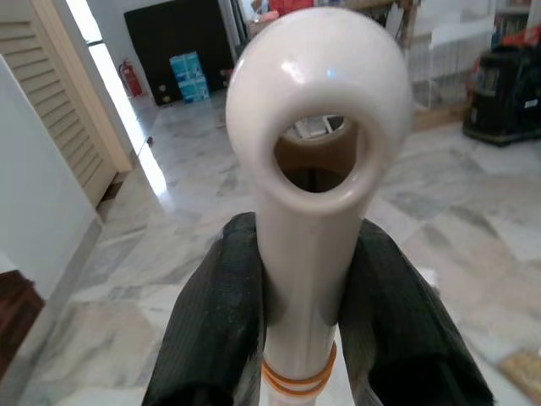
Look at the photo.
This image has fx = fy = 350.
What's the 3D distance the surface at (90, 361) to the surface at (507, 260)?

131.1 centimetres

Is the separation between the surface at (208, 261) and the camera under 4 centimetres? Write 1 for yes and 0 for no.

0

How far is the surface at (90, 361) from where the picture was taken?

105.5 centimetres

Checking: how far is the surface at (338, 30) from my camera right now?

6.6 centimetres

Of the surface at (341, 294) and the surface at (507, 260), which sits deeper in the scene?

the surface at (507, 260)

